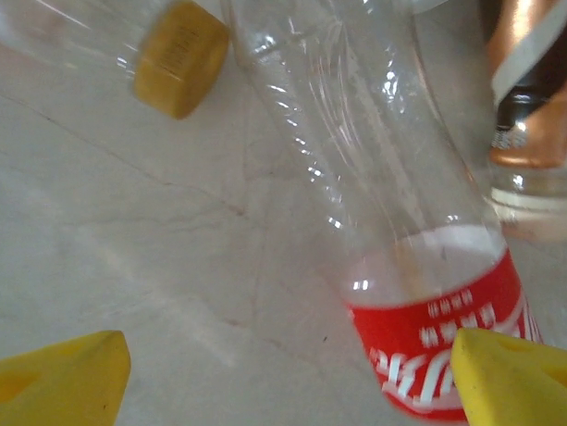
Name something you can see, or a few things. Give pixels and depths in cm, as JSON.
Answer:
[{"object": "red-labelled bottle", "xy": [399, 267], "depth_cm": 12.2}, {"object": "brown bottle", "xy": [533, 100], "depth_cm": 12.3}]

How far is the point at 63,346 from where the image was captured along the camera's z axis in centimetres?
8.1

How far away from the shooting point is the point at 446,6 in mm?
151

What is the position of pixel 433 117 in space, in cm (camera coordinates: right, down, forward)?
(6.6, -4.2, 15.8)

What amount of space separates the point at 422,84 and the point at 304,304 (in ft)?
0.37

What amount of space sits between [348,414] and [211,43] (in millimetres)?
178

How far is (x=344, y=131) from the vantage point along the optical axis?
16.0 centimetres

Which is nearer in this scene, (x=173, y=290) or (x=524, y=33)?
(x=524, y=33)

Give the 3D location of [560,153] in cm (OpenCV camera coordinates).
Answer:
(9.7, -2.1, 12.5)

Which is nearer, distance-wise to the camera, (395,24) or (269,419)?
(395,24)

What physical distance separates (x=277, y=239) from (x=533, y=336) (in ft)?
0.34

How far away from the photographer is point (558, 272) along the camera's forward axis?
0.547 ft

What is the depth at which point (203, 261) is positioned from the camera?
6.74 inches

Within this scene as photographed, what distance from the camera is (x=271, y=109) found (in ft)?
0.53

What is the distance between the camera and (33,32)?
158mm

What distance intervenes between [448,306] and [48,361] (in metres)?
0.10

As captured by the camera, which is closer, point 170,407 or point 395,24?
point 395,24

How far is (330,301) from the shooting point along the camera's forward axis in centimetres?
17.2
